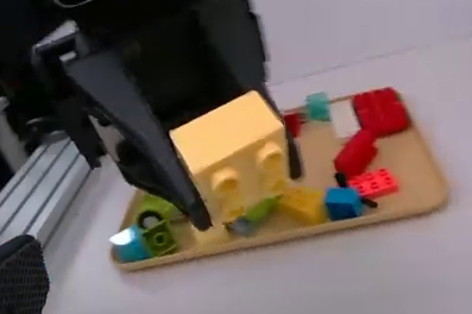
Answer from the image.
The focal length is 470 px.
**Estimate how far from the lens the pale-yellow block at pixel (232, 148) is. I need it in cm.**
14.6

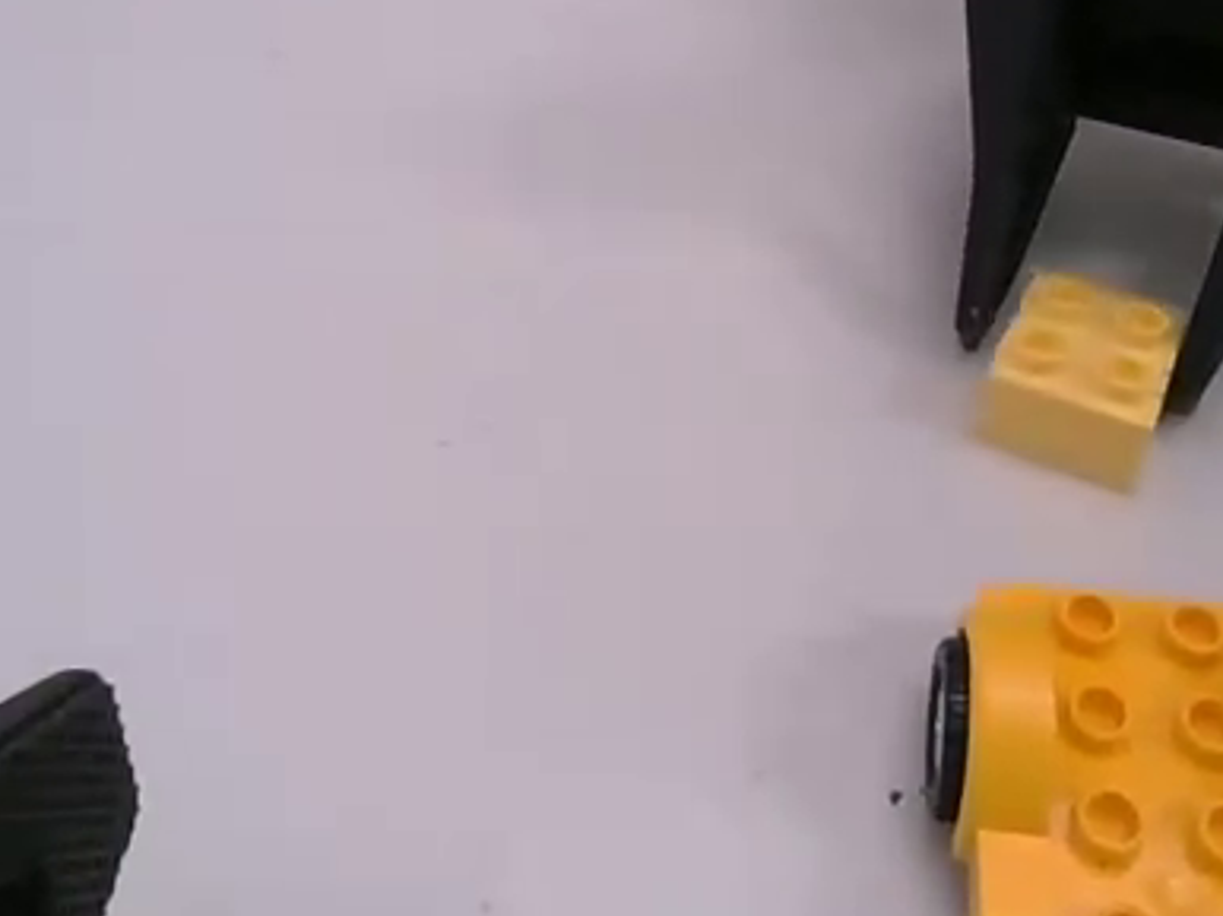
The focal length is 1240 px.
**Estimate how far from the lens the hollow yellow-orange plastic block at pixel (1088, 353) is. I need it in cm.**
23.7

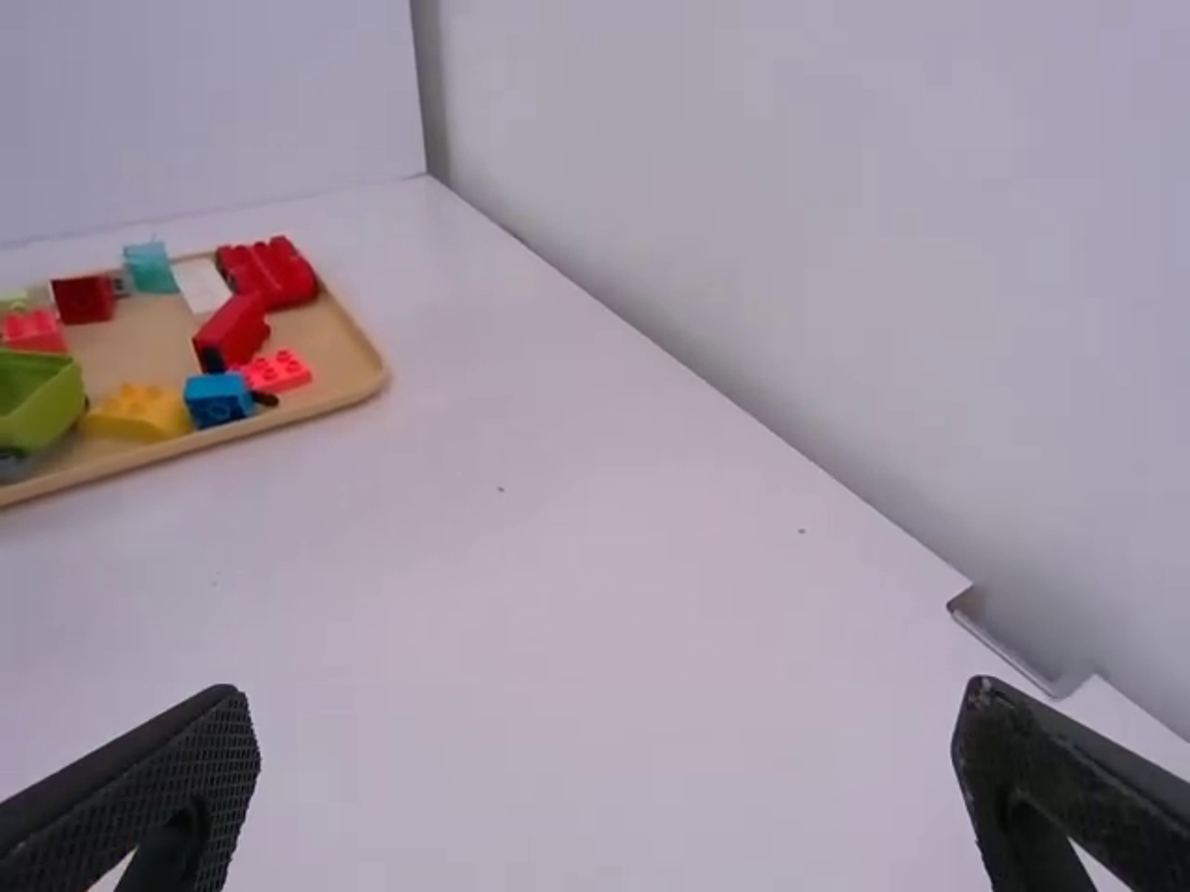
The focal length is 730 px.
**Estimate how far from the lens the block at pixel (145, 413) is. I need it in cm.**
43.4

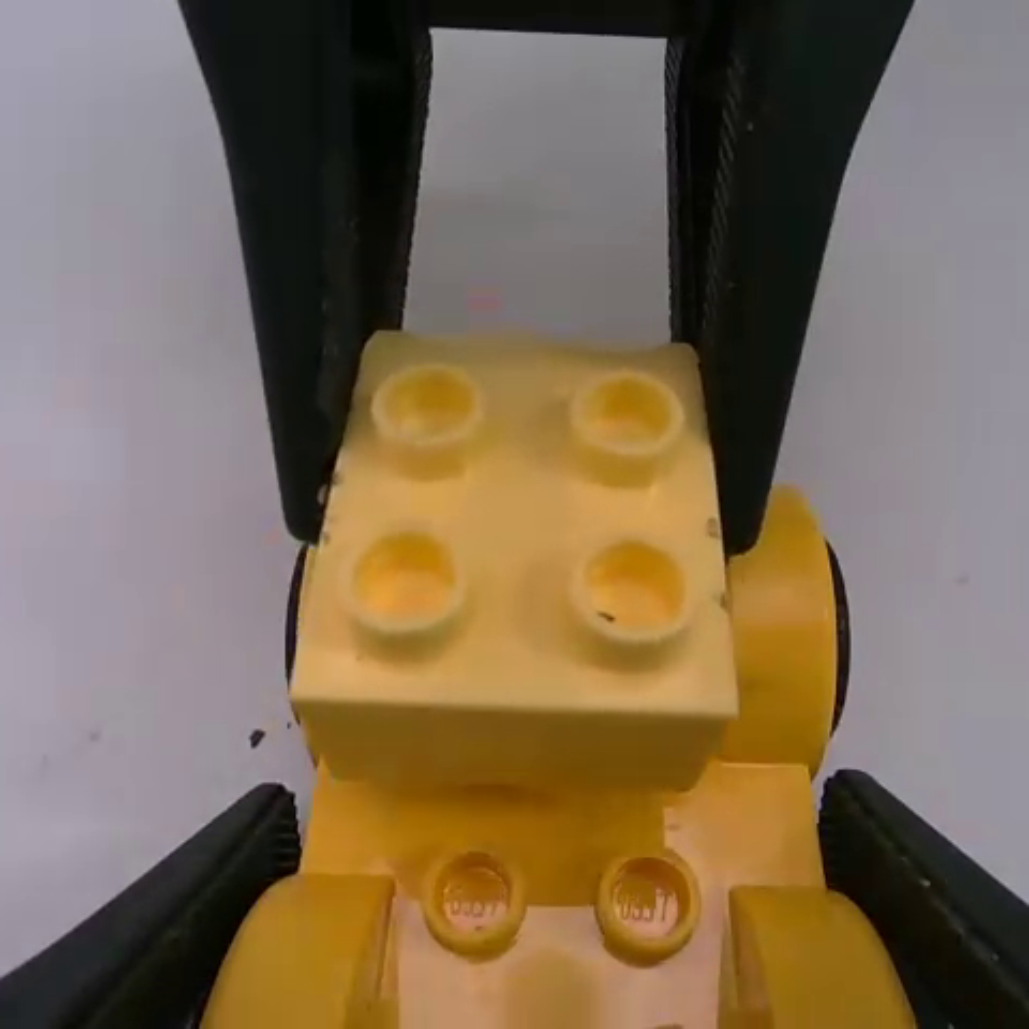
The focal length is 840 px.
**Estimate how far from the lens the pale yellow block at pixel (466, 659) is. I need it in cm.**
6.5

